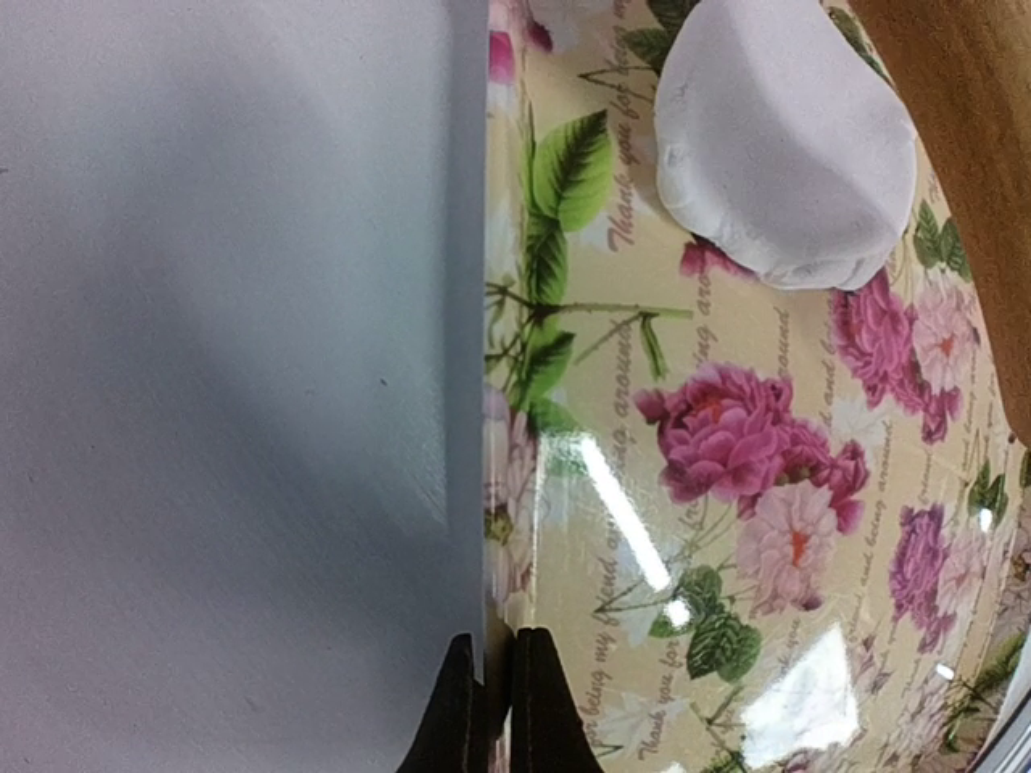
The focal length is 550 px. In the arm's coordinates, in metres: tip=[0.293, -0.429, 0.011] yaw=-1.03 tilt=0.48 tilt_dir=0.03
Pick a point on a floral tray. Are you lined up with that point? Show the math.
Floral tray: pixel (753, 483)
Spot straight below the gripper: (503, 654)
Gap right in the image ≈ 0.056 m
Gap up in the image ≈ 0.028 m
Image right, in the arm's axes = (cos(yaw), sin(yaw)) = (cos(-1.03), sin(-1.03)) = (0.515, -0.857)
Image up, in the arm's axes = (-sin(yaw), cos(yaw)) = (0.857, 0.515)
Move = gap right × image right + gap up × image up = 0.056 × (0.515, -0.857) + 0.028 × (0.857, 0.515) = (0.053, -0.034) m
Target = tip + move = (0.293, -0.429) + (0.053, -0.034) = (0.346, -0.463) m
Distance to move = √(0.053² + (-0.034)²) = 0.063 m
Lined up (within 0.02 m)? 0.063 ≥ 0.02, so no
